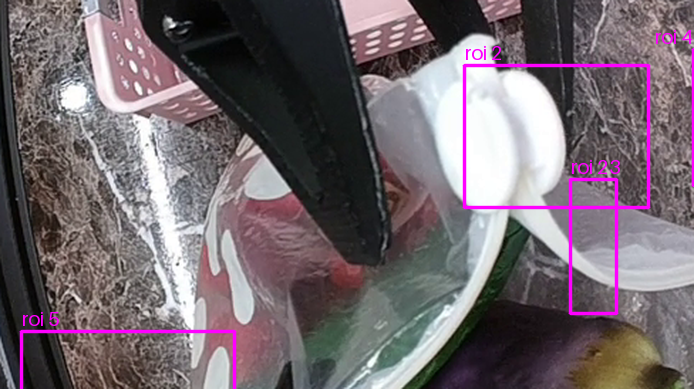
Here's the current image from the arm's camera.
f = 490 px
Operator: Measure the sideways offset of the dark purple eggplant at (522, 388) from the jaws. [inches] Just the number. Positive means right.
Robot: 2.7
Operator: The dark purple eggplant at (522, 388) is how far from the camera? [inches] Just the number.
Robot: 5.2
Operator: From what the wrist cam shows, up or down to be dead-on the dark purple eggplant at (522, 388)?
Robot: down
